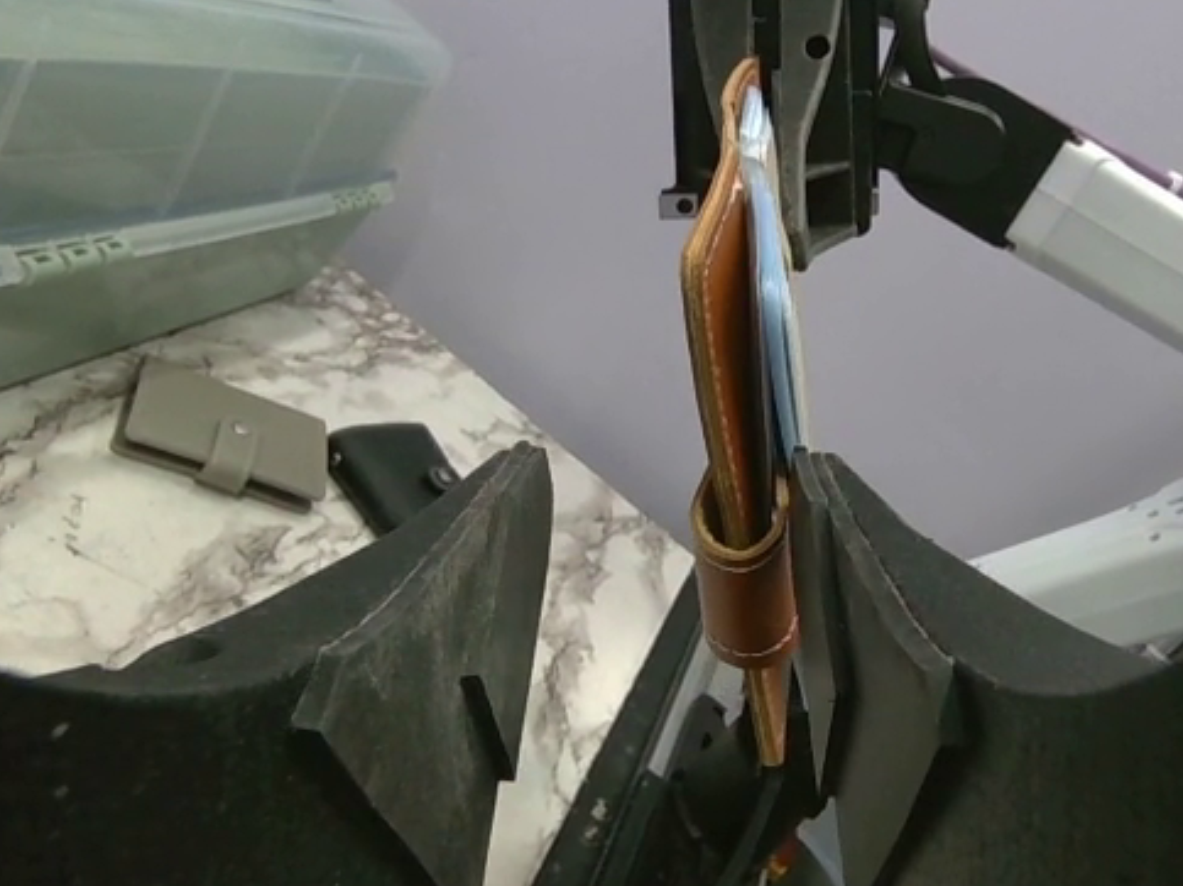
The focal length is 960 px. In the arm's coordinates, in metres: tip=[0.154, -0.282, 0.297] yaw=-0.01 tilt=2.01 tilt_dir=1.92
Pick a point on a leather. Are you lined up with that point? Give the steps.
Leather: at (738, 505)
Spot straight below the gripper: below the image
Error right in the image ≈ 0.015 m
Error up in the image ≈ 0.009 m
Image right, in the arm's axes = (cos(yaw), sin(yaw)) = (cos(-0.01), sin(-0.01)) = (1.000, -0.010)
Image up, in the arm's axes = (-sin(yaw), cos(yaw)) = (0.010, 1.000)
Move = error right × image right + error up × image up = 0.015 × (1.000, -0.010) + 0.009 × (0.010, 1.000) = (0.015, 0.009) m
New position = tip + move = (0.154, -0.282) + (0.015, 0.009) = (0.169, -0.273) m
Length of the move = √(0.015² + 0.009²) = 0.017 m
Lined up (within 0.02 m)? 0.017 < 0.02, so yes
